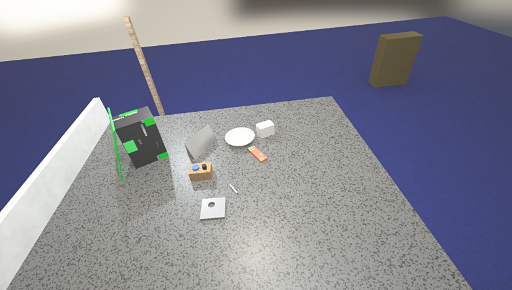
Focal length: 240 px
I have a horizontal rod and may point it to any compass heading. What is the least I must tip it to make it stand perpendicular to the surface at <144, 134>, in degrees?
0

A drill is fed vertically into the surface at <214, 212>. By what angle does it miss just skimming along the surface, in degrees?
90

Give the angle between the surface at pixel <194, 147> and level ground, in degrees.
66

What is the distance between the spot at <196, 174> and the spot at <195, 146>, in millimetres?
122

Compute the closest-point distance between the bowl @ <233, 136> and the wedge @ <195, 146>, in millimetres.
39

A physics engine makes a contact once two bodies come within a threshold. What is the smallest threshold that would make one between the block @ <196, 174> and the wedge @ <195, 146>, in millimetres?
50

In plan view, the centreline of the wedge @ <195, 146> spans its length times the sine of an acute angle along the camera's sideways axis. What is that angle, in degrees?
34

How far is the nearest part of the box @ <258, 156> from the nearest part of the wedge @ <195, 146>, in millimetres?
126

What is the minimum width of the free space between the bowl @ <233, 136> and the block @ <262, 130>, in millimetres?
16

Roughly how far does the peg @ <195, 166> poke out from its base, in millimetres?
6

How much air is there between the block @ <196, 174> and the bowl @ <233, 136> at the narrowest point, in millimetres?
100

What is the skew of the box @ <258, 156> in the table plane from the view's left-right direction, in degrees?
56

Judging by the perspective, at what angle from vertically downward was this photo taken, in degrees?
50

